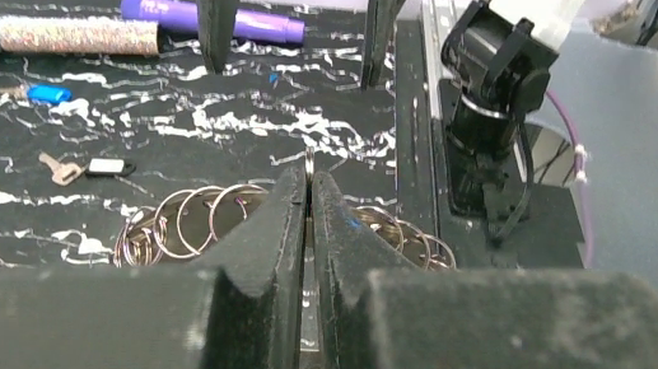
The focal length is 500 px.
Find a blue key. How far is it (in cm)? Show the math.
Position in the image: (42, 93)
Opposite edges: (27, 91), (70, 98)
Span in pixels = √((70 - 27)² + (98 - 91)²) = 44 px
True span ≈ 5.0 cm
Depth = focal length · true span / span in pixels = 500 · 5.0 / 44 = 56.8 cm
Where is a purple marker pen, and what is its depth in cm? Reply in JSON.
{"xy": [173, 14], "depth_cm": 62.5}
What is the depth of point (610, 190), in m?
0.480
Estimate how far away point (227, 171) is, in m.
0.478
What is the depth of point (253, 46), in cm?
63.6
